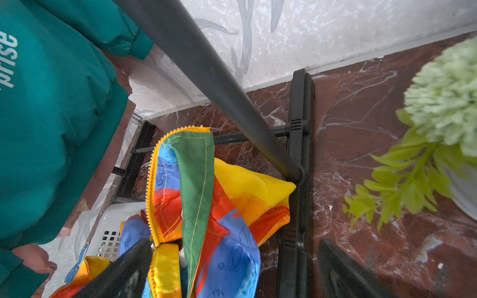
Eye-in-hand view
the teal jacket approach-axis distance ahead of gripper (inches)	6.4
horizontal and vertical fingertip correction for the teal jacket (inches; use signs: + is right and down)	[-8.9, -1.8]
